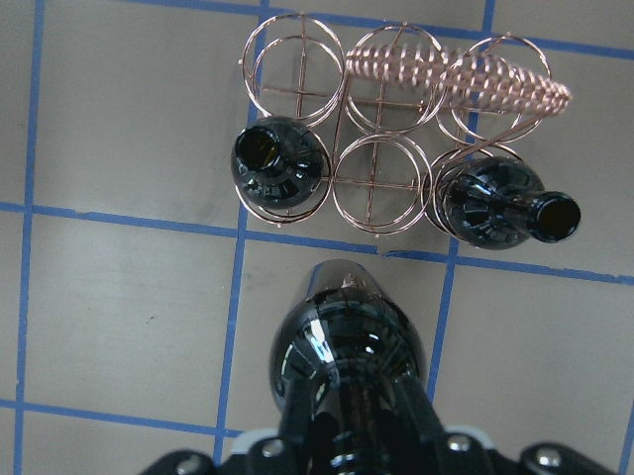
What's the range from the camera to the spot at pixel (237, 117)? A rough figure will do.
Around 20 in.

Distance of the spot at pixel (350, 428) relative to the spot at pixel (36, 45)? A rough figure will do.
Around 22 in.

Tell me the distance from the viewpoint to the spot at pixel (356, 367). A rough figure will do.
Around 7 in.

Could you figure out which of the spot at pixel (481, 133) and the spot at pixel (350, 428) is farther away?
The spot at pixel (481, 133).

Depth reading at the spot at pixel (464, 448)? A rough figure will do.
Around 4 in.

